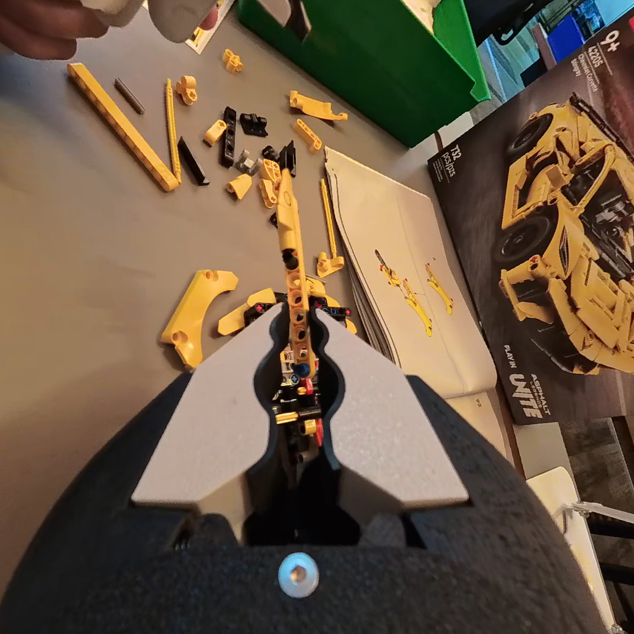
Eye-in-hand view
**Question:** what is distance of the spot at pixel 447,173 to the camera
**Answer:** 48.6 cm

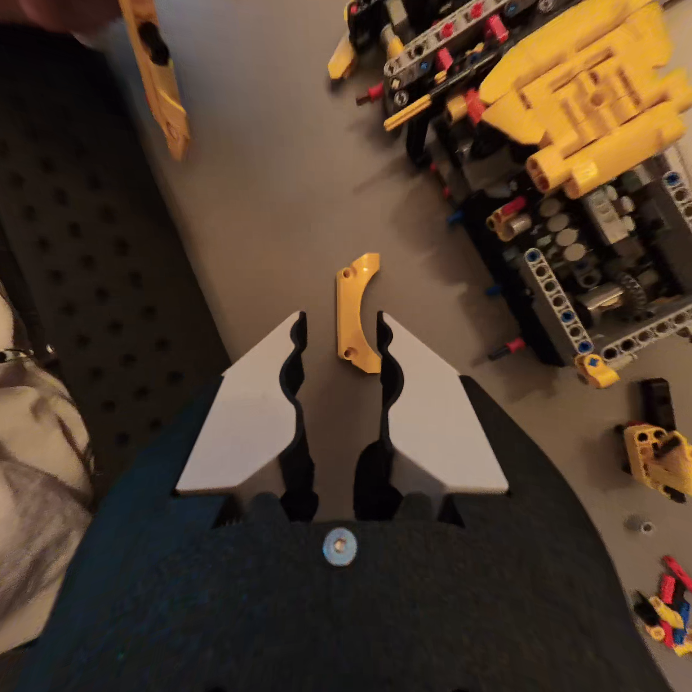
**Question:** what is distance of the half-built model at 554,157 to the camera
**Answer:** 11.0 cm

